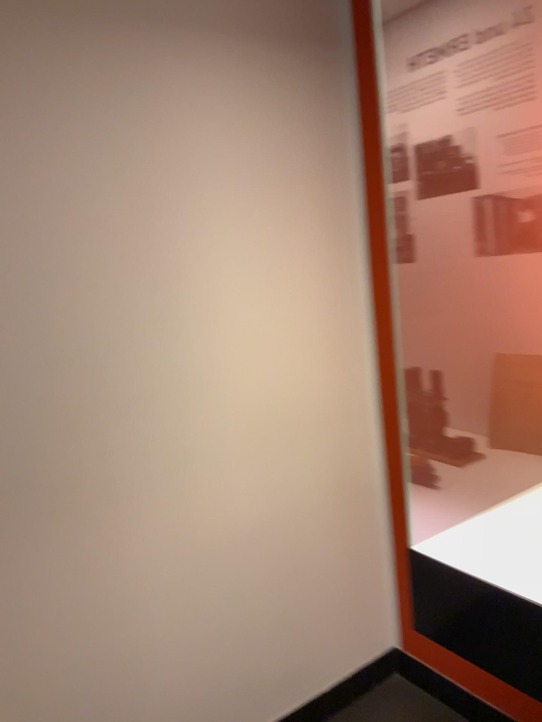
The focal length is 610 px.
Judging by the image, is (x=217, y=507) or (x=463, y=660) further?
(x=217, y=507)

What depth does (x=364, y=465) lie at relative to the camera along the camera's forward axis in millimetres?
1886

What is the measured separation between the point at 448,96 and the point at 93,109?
0.85 metres

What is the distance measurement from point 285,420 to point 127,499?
490 millimetres

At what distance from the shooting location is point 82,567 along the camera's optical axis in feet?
4.57

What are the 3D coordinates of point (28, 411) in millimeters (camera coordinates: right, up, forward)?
(-521, -127, 1305)

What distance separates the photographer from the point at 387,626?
1970 millimetres

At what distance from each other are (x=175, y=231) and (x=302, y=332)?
471mm

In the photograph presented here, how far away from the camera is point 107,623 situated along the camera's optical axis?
4.72 feet

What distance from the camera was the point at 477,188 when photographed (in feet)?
4.85

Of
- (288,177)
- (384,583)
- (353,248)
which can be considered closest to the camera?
(288,177)

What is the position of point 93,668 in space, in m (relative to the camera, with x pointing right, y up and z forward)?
(-0.42, -0.74, 1.43)

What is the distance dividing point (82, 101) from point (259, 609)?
1.38 meters

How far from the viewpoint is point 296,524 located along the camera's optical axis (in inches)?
69.0

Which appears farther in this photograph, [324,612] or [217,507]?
[324,612]

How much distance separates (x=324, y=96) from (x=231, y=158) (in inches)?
14.7

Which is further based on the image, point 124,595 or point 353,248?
point 353,248

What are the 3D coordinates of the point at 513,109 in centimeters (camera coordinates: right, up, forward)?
(55, 55, 136)

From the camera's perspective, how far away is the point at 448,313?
161 centimetres

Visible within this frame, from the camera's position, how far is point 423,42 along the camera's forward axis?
1522 millimetres

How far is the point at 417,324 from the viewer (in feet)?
5.61

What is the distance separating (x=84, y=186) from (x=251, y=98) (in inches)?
20.4

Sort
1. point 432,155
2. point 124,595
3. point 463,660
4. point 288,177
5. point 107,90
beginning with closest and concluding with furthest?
point 463,660, point 107,90, point 124,595, point 432,155, point 288,177
